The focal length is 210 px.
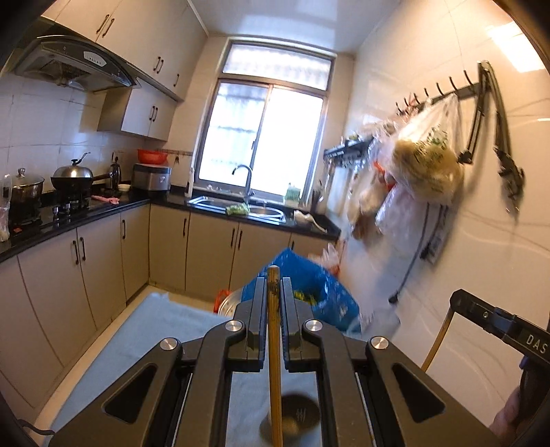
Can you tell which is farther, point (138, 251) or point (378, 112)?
point (138, 251)

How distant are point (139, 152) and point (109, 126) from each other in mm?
464

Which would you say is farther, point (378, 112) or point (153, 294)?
point (378, 112)

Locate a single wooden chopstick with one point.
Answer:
(275, 361)

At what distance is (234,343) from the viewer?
7.2 centimetres

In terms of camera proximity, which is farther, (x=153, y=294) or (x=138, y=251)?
(x=138, y=251)

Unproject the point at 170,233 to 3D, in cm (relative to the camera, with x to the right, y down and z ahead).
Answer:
(-78.3, 3.5, 146.6)

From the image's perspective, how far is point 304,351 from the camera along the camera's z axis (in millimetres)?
67

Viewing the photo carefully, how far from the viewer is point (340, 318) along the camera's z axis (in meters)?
0.693

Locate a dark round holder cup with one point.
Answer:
(296, 416)

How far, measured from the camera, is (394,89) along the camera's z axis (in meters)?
0.835

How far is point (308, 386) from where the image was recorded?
367 mm

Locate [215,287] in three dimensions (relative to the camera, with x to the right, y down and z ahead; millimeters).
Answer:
(-457, 460, 1573)

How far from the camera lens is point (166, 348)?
6.0 centimetres

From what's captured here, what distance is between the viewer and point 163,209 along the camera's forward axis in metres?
1.415

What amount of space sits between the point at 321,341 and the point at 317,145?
6.592 ft

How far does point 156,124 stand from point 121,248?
1.126 metres

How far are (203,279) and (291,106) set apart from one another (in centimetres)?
177.1

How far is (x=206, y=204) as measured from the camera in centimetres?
154.7
